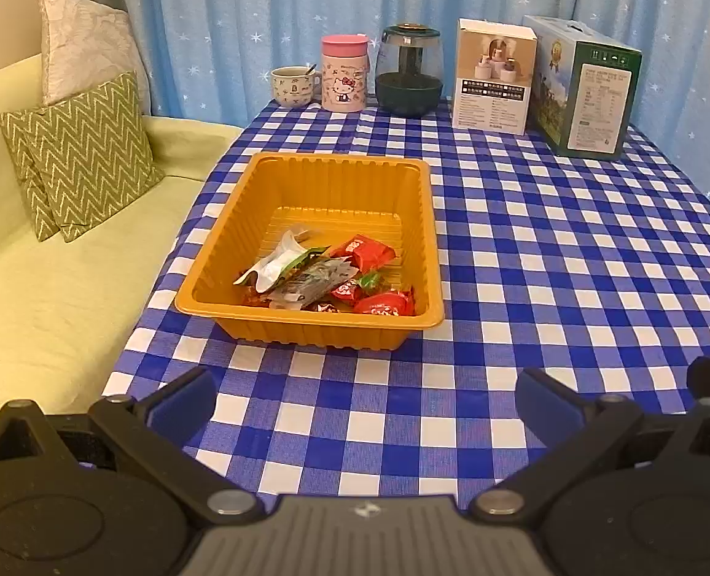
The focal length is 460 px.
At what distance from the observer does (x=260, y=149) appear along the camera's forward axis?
67.9 centimetres

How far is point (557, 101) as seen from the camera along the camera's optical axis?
65.5 cm

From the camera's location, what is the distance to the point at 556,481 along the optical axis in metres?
0.06

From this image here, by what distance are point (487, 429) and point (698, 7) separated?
1.00 meters

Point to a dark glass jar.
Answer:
[410, 72]

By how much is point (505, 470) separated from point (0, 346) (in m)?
1.00

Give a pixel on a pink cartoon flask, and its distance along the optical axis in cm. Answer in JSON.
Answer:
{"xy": [344, 73], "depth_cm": 76.3}

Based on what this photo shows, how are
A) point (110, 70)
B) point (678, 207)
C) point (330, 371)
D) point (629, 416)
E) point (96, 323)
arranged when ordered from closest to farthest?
point (629, 416), point (330, 371), point (678, 207), point (96, 323), point (110, 70)

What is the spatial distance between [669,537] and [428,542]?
34mm

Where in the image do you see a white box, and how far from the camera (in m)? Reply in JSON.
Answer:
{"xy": [493, 78], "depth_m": 0.688}

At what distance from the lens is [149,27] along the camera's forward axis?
3.778 feet

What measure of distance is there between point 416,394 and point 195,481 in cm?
31.3

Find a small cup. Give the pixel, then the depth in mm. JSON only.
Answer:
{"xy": [292, 87], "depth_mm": 792}

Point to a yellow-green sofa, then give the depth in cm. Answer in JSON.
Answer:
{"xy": [11, 265], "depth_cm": 96.8}

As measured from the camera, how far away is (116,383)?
14.37 inches

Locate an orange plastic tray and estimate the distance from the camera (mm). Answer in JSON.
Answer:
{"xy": [330, 179], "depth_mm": 537}

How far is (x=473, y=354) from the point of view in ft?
1.29

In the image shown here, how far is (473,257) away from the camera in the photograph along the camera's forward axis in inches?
19.41

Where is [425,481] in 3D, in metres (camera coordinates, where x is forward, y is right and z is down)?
(0.308, 0.050, 0.141)

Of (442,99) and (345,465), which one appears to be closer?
(345,465)

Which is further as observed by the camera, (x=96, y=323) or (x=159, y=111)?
(x=159, y=111)

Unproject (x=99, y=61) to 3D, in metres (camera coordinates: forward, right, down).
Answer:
(1.053, -0.742, -0.637)

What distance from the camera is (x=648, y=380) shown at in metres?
0.36
